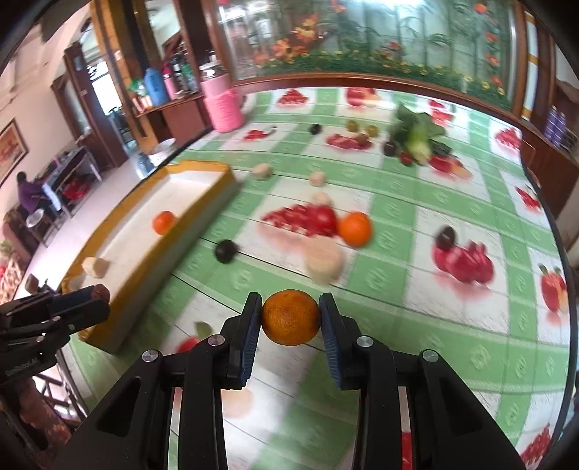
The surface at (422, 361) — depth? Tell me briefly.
Looks like 6.1 centimetres.
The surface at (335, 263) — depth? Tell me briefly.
Looks like 18.3 centimetres.
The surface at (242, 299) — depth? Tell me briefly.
Looks like 20.4 centimetres.
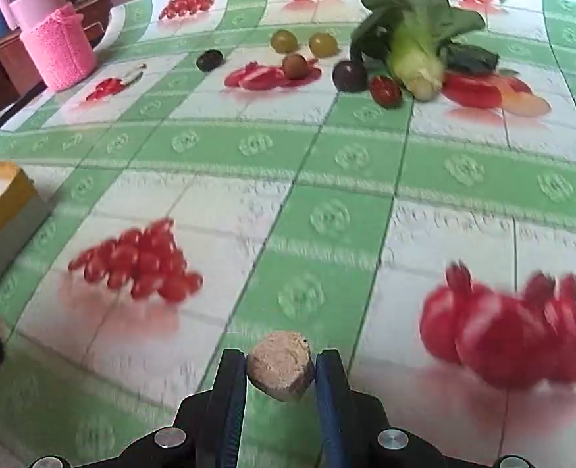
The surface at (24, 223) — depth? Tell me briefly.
Looks like 24.6 centimetres.
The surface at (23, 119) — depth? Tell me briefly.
Looks like 42.3 centimetres.
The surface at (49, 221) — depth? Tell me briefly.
Looks like 25.9 centimetres.
